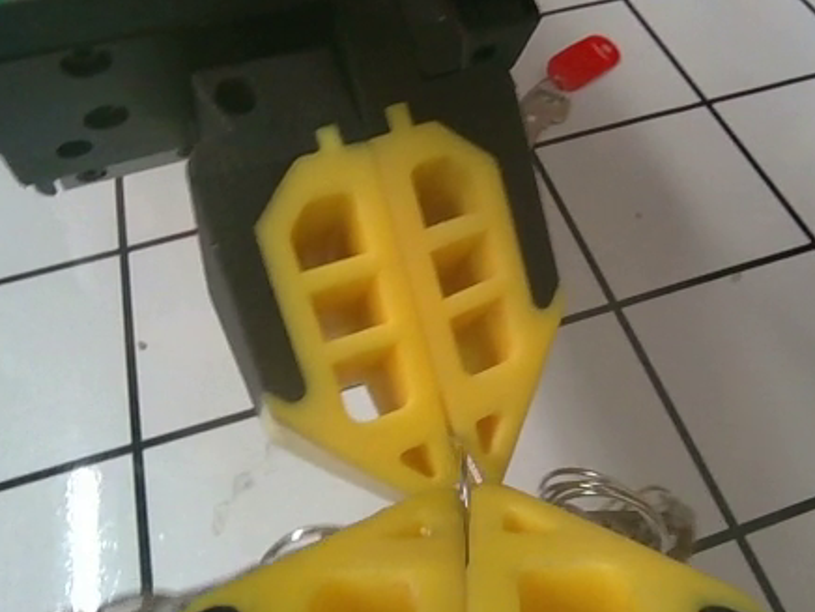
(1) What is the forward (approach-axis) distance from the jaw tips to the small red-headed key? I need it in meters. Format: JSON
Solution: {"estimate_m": 0.342}
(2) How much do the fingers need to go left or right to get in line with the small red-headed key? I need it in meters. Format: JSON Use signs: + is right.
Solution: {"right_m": 0.071}
